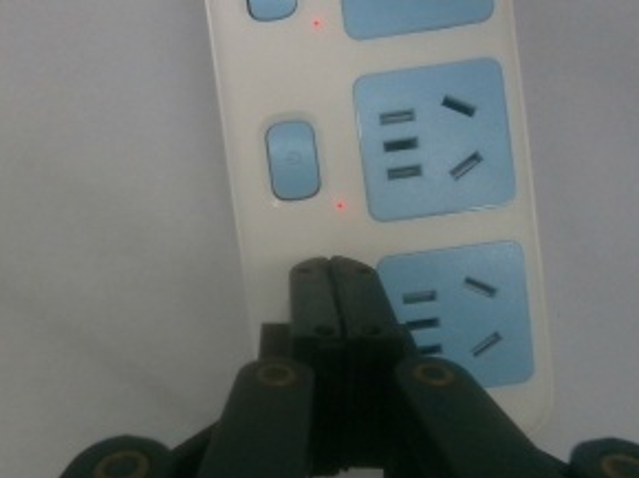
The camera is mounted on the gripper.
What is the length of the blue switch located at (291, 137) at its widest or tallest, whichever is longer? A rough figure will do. Estimated 18 millimetres.
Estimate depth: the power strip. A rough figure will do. Maybe 111 millimetres.
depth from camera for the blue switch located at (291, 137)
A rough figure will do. Estimated at 112 millimetres.
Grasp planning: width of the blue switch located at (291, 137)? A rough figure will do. 11 millimetres
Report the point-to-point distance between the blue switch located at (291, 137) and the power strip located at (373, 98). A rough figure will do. Around 21 millimetres, point to point.
